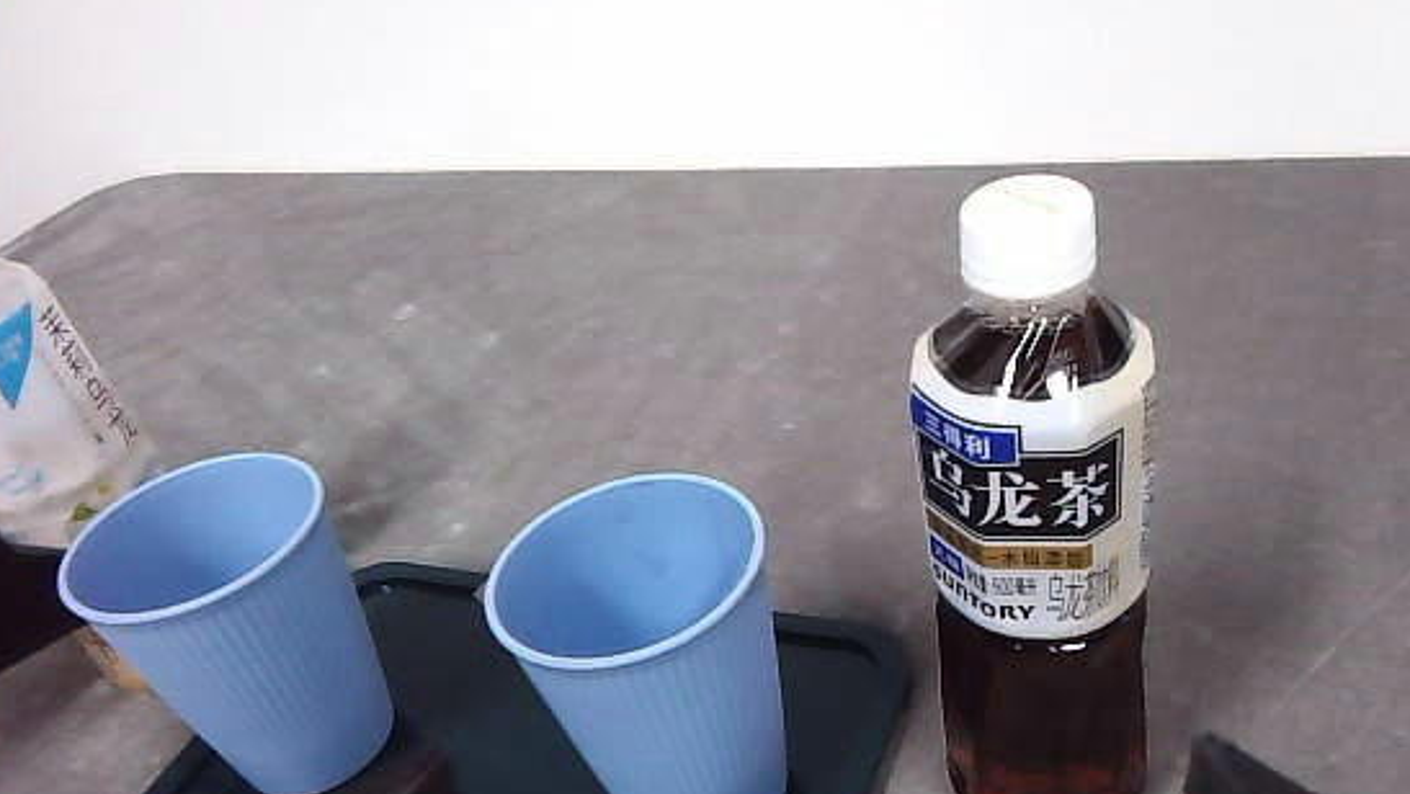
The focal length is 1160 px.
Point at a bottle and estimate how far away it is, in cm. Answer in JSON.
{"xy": [1032, 400], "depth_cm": 26.6}
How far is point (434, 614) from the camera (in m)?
0.499
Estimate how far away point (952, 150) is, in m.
0.750
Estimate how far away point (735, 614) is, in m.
0.326
